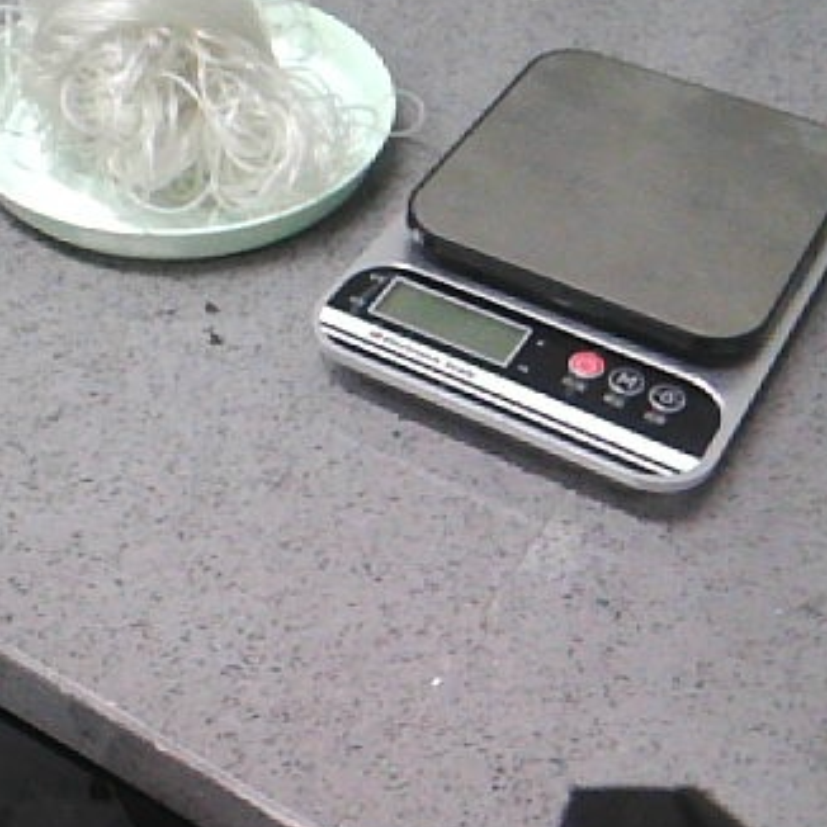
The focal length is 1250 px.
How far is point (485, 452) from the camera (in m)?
0.427
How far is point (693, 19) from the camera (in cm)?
60.9
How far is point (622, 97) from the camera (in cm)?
49.7
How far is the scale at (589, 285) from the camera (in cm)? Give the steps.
Actual span ≈ 14.1 cm
Edges: (424, 178), (789, 332)
Span in the image = √((789 - 424)² + (332 - 178)²) = 396 px
Distance from the camera = focal length × actual span / span in the image = 1250 × 14.1 / 396 = 44.5 cm
